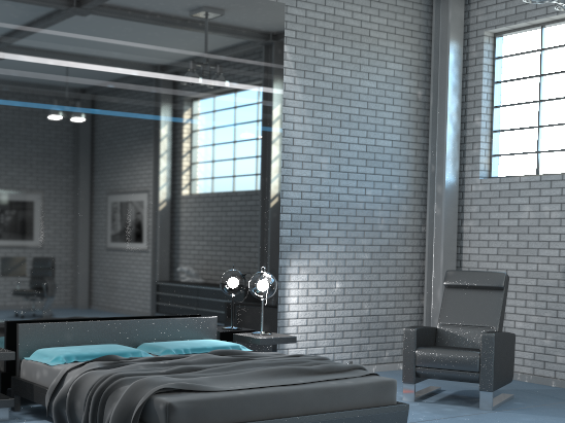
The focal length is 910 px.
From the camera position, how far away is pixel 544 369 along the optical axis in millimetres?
8940

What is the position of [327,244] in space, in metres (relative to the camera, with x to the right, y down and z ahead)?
(0.43, 0.33, 9.05)

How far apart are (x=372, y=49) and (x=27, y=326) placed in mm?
4613

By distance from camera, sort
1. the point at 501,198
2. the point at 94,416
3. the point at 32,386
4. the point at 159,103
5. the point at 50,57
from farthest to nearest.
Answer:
the point at 501,198 → the point at 159,103 → the point at 50,57 → the point at 32,386 → the point at 94,416

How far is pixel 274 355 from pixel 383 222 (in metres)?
3.01

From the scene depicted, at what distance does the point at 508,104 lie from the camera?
965 cm

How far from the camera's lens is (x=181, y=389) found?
542 cm

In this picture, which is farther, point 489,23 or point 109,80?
point 489,23

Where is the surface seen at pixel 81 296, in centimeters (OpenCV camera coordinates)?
(-161, 68, 722)

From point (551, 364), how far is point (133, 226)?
4.23 meters

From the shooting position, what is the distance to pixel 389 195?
9.57 m

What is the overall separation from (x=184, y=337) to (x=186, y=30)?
2.61 meters

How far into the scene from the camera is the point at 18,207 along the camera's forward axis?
22.6ft

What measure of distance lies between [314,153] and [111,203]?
235cm

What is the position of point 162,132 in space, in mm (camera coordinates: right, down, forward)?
(-1014, -669, 7717)

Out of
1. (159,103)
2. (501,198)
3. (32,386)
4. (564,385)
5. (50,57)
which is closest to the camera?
(32,386)

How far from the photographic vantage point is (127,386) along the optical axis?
215 inches

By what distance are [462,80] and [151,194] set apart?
154 inches

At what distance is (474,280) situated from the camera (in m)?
8.25

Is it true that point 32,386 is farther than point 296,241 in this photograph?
No

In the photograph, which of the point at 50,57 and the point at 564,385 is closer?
the point at 50,57

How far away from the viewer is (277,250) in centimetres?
848

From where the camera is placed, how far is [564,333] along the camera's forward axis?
28.9 feet
